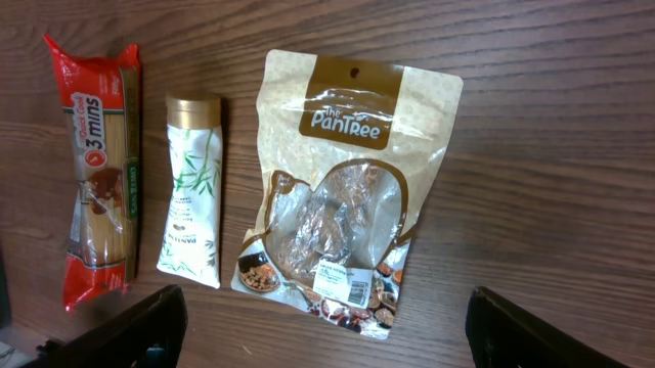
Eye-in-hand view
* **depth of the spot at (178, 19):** 33 centimeters.
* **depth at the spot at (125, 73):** 34 centimeters.
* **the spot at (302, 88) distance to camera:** 26 centimeters.
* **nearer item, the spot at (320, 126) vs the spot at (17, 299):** The spot at (320, 126).
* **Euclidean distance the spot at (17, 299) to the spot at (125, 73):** 51 centimeters.
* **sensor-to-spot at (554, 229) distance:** 24 centimeters.
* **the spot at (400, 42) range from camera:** 25 centimeters.
